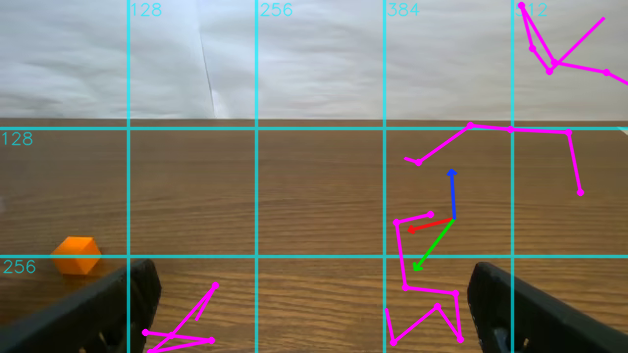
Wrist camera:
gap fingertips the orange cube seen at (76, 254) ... 12.3 in.
